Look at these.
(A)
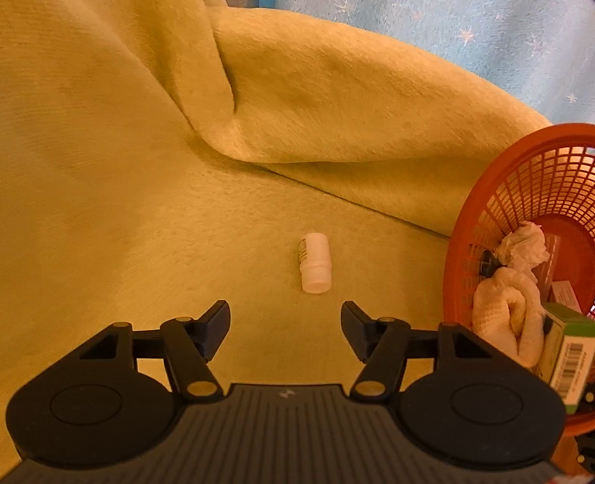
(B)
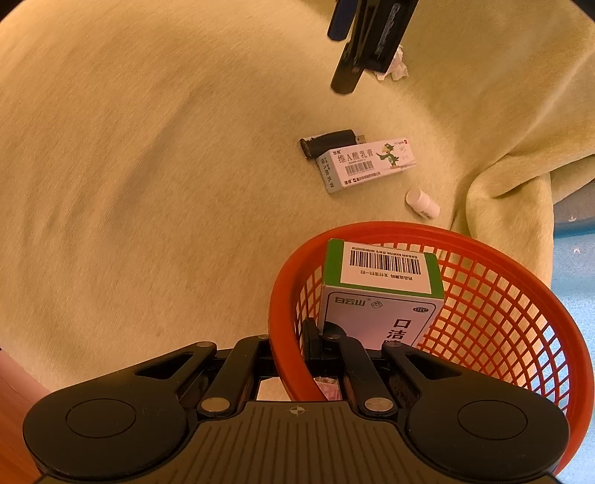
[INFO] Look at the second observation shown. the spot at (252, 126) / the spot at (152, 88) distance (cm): 11
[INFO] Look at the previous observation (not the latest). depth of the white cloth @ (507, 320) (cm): 16
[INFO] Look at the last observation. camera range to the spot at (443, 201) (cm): 38
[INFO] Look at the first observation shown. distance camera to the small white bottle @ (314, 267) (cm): 24
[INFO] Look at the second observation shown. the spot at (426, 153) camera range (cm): 37
